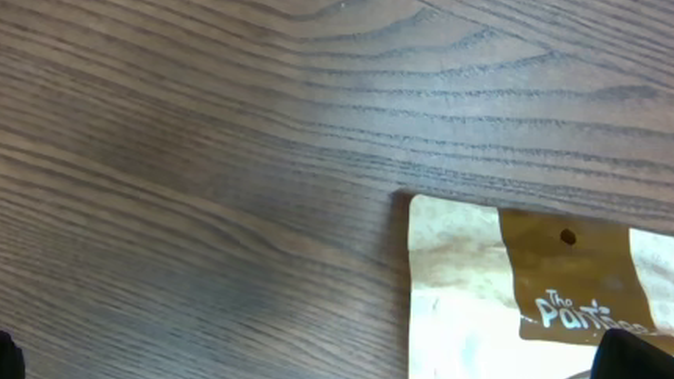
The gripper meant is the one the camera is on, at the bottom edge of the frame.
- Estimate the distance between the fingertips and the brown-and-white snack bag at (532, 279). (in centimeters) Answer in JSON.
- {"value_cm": 18.5}
